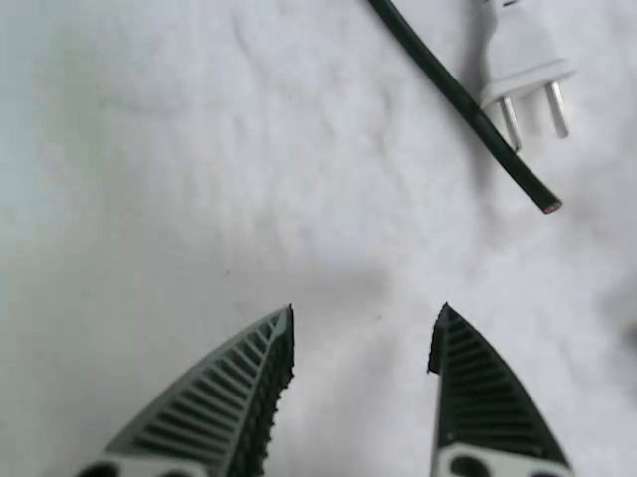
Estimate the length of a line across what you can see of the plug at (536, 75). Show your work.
True size ≈ 2.2 cm
Edge pixels: (483, 74), (569, 76)
Size in pixels = √((569 − 483)² + (76 − 74)²) = 86 px
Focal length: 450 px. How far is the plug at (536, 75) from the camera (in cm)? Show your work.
Distance from the camera = focal length × true size ÷ size in pixels = 450 × 2.2 ÷ 86 = 11.5 cm
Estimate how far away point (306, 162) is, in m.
0.141
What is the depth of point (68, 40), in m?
0.150
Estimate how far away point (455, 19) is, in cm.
12.8
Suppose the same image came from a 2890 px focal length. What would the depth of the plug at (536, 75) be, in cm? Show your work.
Distance from the camera = focal length × true size ÷ size in pixels = 2890 × 2.2 ÷ 86 = 73.9 cm
